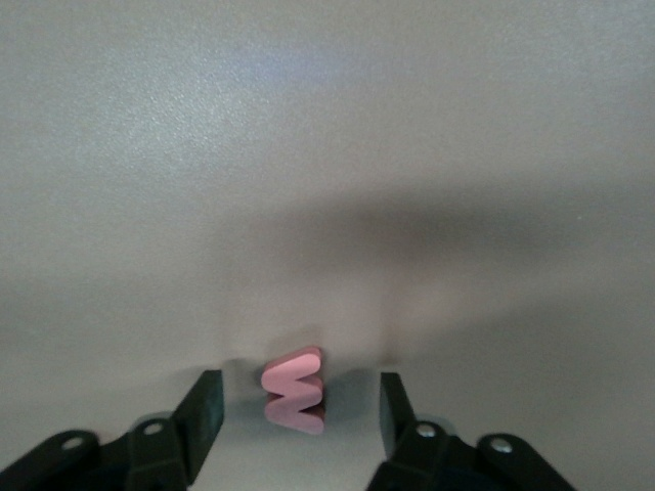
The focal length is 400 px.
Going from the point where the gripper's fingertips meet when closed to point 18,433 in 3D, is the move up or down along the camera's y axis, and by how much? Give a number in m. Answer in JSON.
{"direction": "down", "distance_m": 0.022}

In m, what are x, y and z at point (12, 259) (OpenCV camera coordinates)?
(-0.128, 0.005, 0.158)

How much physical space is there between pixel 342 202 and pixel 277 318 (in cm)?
5.3

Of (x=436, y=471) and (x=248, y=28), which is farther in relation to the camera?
(x=248, y=28)

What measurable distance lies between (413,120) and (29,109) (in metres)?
0.143

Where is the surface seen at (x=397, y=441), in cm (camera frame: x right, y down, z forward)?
(2.0, 5.7, 11.6)

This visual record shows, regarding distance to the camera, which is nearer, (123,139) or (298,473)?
(123,139)

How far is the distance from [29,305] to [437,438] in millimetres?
165

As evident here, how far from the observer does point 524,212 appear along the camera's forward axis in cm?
14.9

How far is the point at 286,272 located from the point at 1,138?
0.391ft

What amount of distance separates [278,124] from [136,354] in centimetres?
11.1

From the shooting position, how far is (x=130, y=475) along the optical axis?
8.9 cm

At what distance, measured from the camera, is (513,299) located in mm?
156

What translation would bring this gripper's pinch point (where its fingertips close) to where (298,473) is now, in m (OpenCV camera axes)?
(-0.003, 0.040, 0.009)

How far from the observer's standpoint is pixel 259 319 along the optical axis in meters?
0.160

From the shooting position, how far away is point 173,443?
0.107m

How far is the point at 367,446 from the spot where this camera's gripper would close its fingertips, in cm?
3.8

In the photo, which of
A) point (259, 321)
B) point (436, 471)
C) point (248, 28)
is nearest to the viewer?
point (436, 471)

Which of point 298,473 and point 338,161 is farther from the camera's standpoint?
point 298,473

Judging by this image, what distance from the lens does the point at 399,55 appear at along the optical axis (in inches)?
5.51

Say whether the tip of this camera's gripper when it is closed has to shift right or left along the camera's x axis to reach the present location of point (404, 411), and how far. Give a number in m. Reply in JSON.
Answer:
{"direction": "right", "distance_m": 0.034}

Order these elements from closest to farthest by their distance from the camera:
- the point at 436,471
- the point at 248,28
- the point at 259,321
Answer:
the point at 436,471 → the point at 248,28 → the point at 259,321

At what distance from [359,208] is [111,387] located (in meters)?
0.129

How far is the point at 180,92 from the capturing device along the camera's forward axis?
0.474ft

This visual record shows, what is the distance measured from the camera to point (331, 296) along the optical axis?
0.157 meters

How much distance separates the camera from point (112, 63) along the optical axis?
14.3cm

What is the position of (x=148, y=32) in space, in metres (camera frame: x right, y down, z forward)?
(-0.065, -0.077, 0.141)
